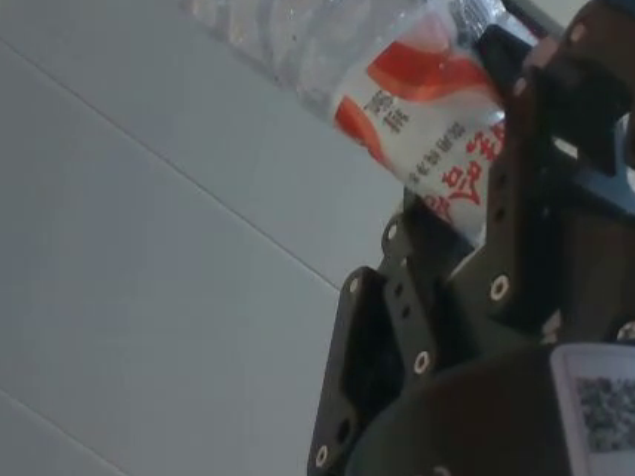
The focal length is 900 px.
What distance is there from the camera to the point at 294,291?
4.361 ft

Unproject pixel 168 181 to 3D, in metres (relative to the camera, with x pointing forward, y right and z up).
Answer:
(1.311, -0.214, 0.081)

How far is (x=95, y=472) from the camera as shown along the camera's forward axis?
135.3 cm

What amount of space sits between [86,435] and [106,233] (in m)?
0.297

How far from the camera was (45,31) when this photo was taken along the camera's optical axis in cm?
128.8

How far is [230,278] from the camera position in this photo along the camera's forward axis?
4.355 ft

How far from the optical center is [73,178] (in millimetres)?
1312

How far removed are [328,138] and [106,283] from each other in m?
0.384

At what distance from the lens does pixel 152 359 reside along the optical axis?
133.8 centimetres

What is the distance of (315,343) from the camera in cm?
133.5

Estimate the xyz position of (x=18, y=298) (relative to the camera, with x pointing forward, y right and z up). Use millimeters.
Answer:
(1332, -427, -87)

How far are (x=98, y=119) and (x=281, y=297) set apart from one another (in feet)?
1.190

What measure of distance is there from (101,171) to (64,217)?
8.5cm

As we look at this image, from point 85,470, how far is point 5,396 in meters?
0.158

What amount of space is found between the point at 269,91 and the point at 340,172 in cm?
15.5

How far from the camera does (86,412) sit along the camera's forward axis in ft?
4.413

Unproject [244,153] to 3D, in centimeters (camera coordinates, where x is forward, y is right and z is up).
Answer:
(130.5, -10.6, 12.2)

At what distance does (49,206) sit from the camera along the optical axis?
131.8cm
